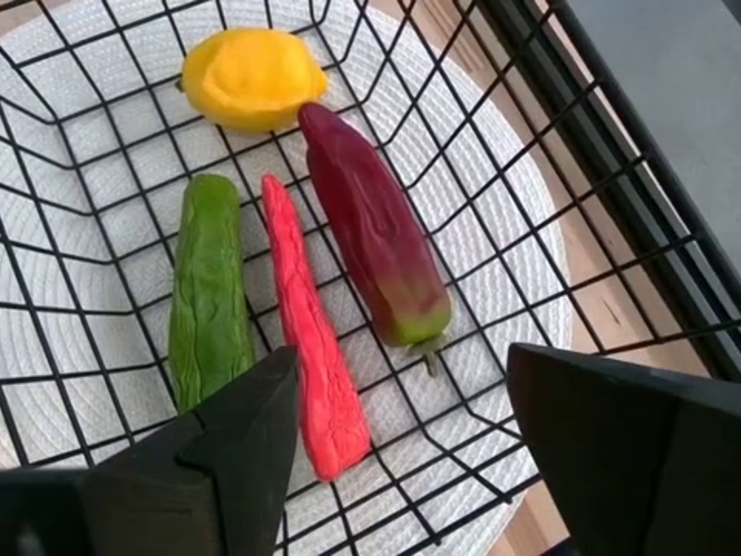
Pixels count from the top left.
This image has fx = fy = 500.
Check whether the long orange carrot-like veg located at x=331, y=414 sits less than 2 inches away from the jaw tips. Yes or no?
No.
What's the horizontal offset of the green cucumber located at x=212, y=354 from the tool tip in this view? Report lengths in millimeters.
Left 74 millimeters.
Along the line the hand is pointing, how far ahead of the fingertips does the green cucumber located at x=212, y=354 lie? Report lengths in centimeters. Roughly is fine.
9 centimeters.
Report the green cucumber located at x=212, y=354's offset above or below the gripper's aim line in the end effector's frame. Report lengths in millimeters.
Down 49 millimeters.
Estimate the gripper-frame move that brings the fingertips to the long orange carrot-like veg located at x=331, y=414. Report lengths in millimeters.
Left 24 millimeters, down 78 millimeters, forward 90 millimeters.
